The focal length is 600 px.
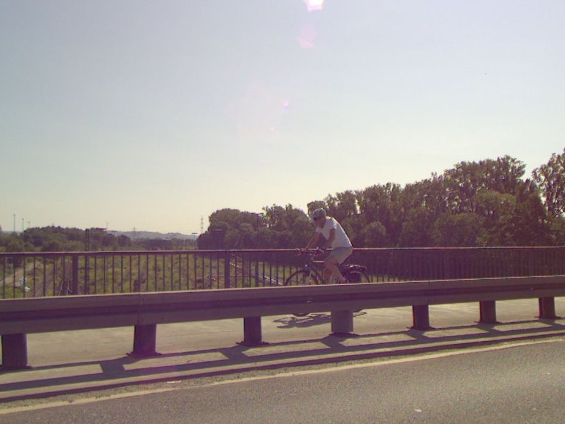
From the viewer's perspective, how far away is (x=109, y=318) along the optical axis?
5.78m

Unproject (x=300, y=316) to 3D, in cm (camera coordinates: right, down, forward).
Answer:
(26, 147, 882)

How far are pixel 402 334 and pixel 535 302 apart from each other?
336 cm

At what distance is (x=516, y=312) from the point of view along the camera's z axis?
972 centimetres

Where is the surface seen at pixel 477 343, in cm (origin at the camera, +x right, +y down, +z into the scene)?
(237, 155, 759)

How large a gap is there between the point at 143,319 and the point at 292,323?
269 cm

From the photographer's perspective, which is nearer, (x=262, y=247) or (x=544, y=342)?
(x=544, y=342)

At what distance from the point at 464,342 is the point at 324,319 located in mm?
1870

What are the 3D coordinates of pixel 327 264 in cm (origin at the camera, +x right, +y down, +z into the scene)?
(75, 84, 1019)

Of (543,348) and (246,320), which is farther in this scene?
(543,348)

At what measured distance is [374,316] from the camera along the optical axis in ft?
29.6

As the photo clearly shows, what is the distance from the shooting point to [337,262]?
390 inches

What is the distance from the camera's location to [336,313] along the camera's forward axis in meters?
7.59

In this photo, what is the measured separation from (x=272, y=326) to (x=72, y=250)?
306 cm

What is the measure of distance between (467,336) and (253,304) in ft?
9.50

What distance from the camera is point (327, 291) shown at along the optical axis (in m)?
7.33

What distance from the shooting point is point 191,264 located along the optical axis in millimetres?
9534

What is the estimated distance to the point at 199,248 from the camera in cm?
945

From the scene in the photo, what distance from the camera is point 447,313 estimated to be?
9396mm

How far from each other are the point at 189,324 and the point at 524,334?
441 centimetres

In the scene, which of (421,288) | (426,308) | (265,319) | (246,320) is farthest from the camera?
(426,308)

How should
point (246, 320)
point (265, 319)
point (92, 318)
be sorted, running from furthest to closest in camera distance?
point (265, 319)
point (246, 320)
point (92, 318)
